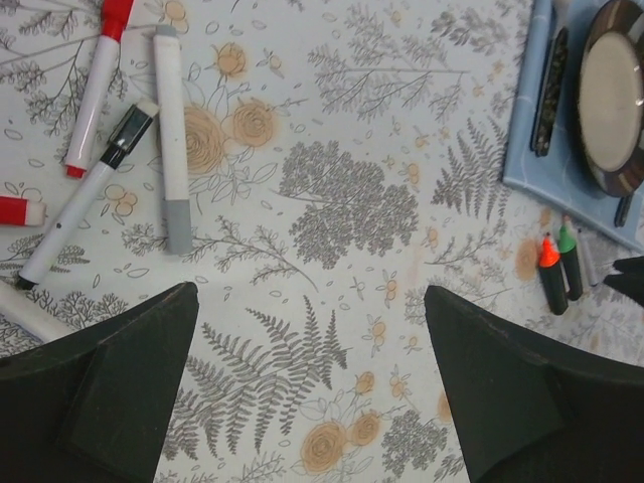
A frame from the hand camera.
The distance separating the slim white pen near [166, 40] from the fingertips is 156 mm.
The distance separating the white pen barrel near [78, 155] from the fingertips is 136 mm.
